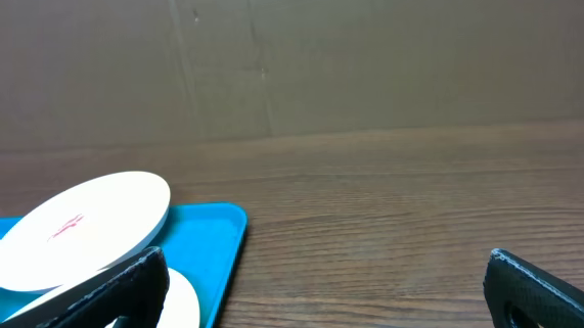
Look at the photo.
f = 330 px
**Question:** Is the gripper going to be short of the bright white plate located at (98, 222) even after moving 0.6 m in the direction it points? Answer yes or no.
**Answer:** No.

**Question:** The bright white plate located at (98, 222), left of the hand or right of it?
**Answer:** Left.

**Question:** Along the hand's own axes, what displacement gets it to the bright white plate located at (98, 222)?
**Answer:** Left 0.293 m / down 0.196 m / forward 0.270 m.

